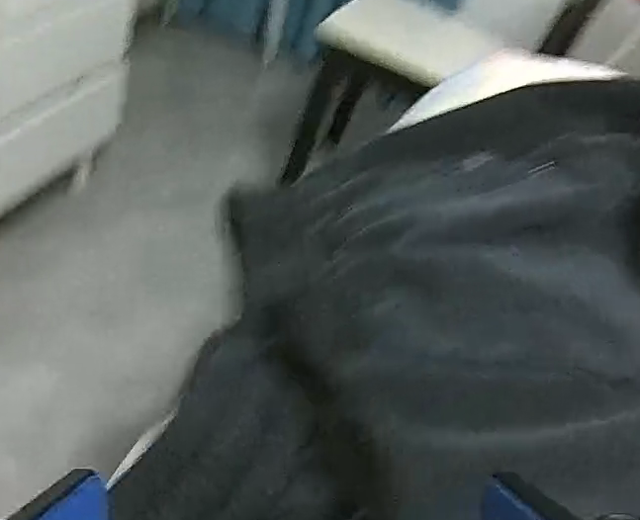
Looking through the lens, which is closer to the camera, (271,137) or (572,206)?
(572,206)

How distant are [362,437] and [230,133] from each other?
1499 mm

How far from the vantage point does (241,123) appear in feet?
5.966

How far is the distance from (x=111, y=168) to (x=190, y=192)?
0.180 metres

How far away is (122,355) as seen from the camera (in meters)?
1.146

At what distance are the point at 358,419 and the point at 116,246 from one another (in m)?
1.090

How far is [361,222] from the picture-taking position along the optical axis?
459mm

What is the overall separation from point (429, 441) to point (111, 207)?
3.993 ft

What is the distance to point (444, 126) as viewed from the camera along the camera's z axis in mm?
562

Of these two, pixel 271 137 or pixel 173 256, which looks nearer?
pixel 173 256

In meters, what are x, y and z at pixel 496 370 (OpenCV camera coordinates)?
(0.086, 0.053, 0.351)

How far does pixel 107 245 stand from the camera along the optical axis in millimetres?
1337

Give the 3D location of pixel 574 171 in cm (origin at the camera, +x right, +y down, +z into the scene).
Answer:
(18.9, -6.7, 52.5)

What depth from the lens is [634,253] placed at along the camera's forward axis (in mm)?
506

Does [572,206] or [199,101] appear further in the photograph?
[199,101]

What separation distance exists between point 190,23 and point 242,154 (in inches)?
30.95

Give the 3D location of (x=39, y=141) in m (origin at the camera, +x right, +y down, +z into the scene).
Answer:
(-0.493, -0.214, 1.231)

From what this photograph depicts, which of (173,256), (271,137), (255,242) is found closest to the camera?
(255,242)

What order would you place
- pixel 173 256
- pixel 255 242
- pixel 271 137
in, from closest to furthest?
1. pixel 255 242
2. pixel 173 256
3. pixel 271 137

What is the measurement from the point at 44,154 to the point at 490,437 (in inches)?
44.62

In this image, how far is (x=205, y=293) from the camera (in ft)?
4.293

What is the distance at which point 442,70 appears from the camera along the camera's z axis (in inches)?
53.85

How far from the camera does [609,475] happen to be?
331 mm
